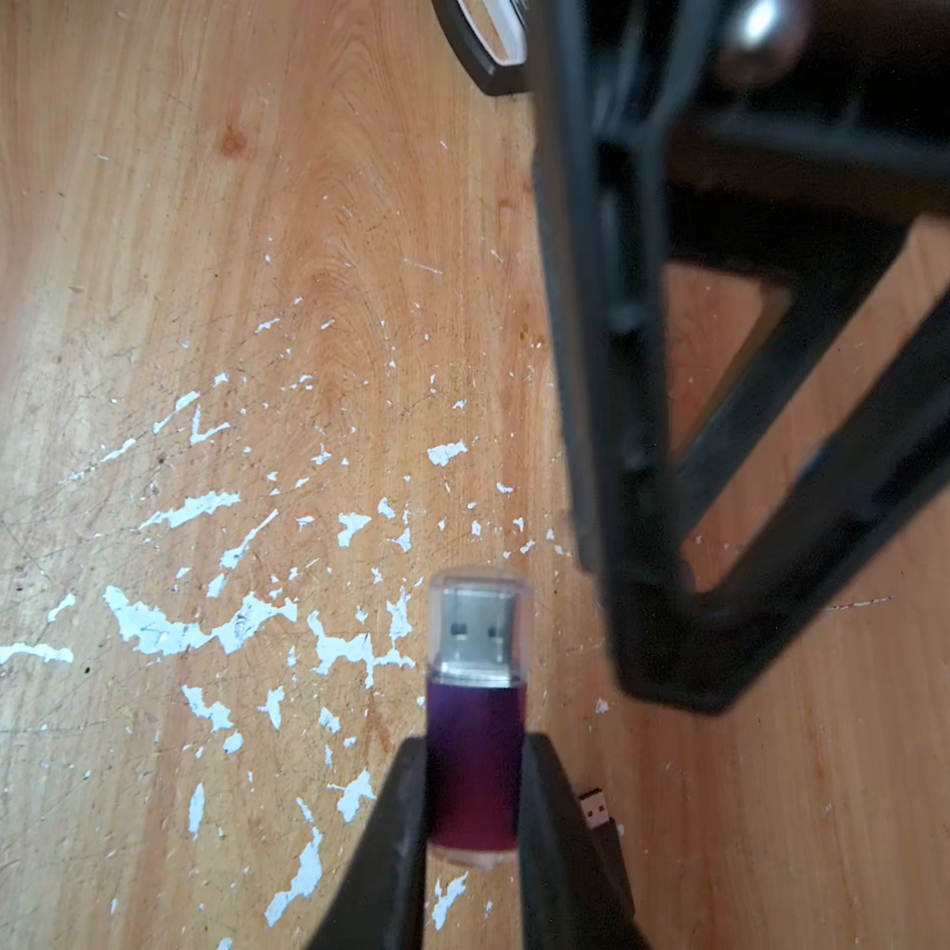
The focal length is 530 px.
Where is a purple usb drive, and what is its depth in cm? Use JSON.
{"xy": [477, 598], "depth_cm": 9.3}
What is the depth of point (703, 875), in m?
0.26
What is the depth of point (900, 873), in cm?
29.2
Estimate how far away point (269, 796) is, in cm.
20.9
